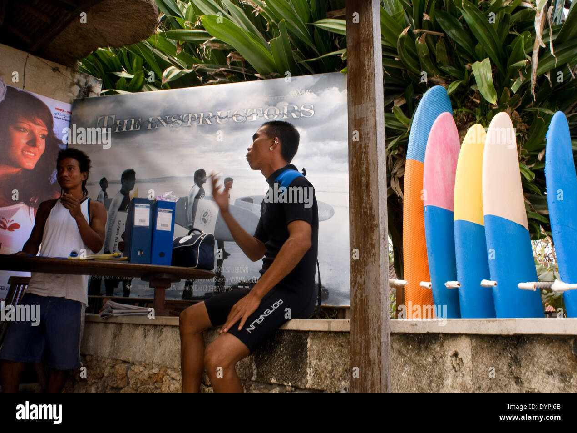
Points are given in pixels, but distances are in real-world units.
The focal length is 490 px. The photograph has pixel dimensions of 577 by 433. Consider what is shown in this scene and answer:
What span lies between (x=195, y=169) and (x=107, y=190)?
841mm

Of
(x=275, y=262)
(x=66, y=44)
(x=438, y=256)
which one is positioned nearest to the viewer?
(x=275, y=262)

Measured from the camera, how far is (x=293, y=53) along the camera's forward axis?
4.43 m

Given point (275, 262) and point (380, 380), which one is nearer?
point (380, 380)

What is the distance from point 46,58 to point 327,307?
10.8 ft

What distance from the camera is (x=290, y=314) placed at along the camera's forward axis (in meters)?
2.47

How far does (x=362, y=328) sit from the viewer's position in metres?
2.09

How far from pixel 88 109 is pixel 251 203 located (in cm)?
186

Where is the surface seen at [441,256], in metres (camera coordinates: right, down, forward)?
(0.92, 0.24, 2.92)

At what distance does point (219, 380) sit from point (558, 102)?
3.71 meters

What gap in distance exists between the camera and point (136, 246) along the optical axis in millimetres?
3279

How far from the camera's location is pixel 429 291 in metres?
3.06

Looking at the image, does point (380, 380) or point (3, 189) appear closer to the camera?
point (380, 380)

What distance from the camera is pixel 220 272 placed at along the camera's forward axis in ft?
12.9

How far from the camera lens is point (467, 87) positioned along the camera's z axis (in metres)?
4.10

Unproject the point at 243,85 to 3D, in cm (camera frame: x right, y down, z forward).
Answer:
(-39, -112, 414)

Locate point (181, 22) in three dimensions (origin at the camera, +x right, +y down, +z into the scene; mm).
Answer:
(-1108, -2008, 5058)

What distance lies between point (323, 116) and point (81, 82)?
2402 mm

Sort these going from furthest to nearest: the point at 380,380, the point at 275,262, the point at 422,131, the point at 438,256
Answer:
1. the point at 422,131
2. the point at 438,256
3. the point at 275,262
4. the point at 380,380

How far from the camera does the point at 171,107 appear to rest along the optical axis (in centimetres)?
433

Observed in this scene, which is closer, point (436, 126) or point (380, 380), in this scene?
point (380, 380)

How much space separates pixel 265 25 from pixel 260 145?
2393mm

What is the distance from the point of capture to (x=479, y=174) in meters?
2.96
